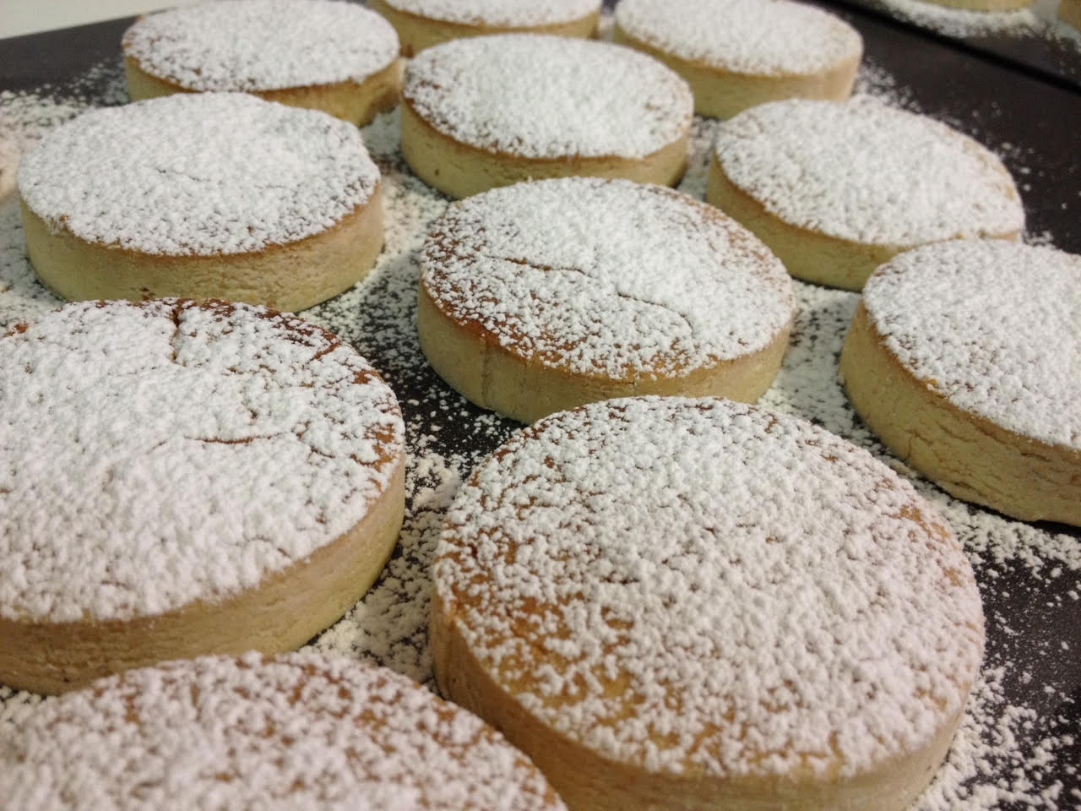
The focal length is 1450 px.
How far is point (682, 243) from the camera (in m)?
0.239
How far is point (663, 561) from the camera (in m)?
0.186
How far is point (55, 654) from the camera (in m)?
0.180
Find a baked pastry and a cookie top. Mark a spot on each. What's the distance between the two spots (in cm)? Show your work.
Baked pastry: pixel (599, 297), depth ≈ 22.5 cm
Cookie top: pixel (711, 588), depth ≈ 18.3 cm
Difference across the image ≈ 4.2 cm
Depth difference = 22.5 − 18.3 = 4.2 cm
Distance = √(difference across the image² + depth difference²) = √(4.2² + 4.2²) = 5.9 cm
